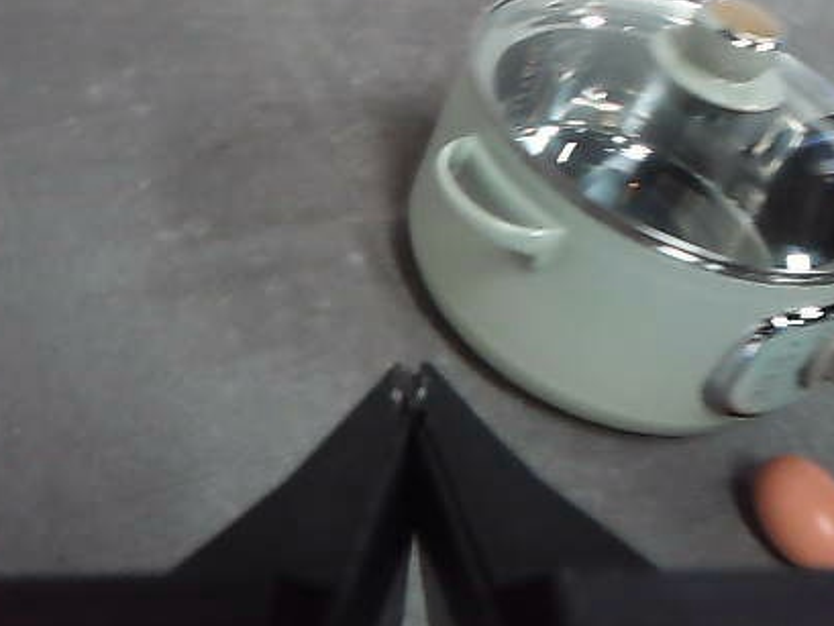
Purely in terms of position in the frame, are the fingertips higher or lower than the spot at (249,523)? higher
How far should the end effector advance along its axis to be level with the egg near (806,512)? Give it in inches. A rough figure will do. ~10 in
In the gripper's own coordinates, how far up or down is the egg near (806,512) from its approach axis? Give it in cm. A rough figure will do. down by 22 cm
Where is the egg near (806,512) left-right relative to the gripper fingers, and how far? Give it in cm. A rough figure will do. right by 19 cm
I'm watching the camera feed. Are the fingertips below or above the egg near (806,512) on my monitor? above
